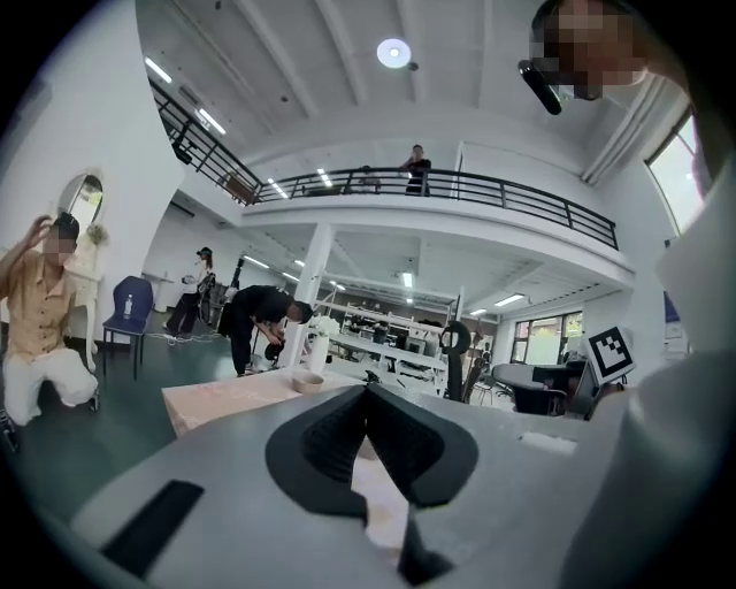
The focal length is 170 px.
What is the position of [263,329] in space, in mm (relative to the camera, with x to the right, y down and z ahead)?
(-1051, 355, 1625)

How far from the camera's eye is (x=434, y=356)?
273.4 centimetres

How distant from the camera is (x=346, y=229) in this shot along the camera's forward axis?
2671 mm

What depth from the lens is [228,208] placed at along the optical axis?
3.012m

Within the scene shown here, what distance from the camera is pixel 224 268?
425.7 centimetres

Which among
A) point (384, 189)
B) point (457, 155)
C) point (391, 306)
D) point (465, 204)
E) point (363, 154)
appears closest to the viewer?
point (465, 204)

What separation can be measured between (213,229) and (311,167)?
4.266m

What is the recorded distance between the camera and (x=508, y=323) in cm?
520.0

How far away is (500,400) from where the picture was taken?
346.7 centimetres

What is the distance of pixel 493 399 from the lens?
3.505 m

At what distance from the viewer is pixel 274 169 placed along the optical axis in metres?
5.805

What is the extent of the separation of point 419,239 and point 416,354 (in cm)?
192.3

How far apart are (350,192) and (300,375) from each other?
126.51 inches

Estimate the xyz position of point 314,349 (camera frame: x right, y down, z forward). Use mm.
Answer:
(-247, 260, 795)

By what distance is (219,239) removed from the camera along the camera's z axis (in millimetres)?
3866

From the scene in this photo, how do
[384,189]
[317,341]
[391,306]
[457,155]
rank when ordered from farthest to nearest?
[391,306], [457,155], [384,189], [317,341]

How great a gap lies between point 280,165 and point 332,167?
2282mm

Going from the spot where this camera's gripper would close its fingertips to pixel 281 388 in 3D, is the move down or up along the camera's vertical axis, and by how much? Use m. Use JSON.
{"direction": "down", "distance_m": 0.267}

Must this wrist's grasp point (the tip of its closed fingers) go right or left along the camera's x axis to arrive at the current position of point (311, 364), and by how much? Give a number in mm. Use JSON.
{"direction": "left", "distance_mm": 272}

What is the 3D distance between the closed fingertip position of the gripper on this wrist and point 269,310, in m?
1.787

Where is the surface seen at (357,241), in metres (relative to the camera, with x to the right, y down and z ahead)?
(-0.189, -1.149, 3.575)

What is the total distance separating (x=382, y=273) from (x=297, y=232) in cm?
261.1

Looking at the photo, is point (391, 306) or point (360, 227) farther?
point (391, 306)

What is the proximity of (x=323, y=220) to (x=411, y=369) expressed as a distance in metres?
2.794

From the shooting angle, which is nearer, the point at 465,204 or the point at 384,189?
the point at 465,204

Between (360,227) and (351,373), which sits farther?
(360,227)

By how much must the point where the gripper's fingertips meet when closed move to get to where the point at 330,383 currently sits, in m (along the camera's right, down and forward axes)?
(-0.160, 0.328, 0.583)
